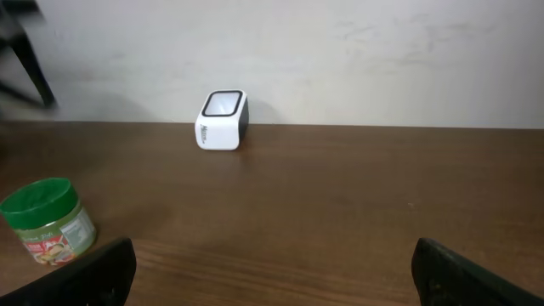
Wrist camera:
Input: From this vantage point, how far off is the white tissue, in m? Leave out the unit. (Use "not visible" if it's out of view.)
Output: not visible
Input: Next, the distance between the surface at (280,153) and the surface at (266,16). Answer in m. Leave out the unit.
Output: 0.275
